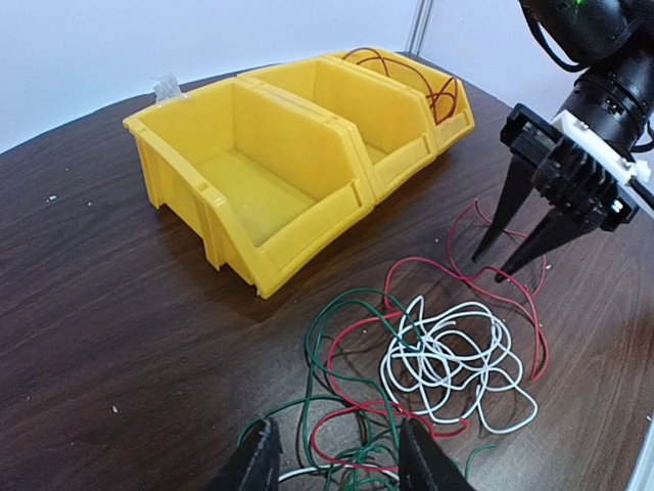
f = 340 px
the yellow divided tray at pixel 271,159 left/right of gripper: Left
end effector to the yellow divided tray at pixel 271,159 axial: 25 centimeters
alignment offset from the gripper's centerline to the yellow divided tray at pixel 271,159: 6 centimeters to the left, 4 centimeters up
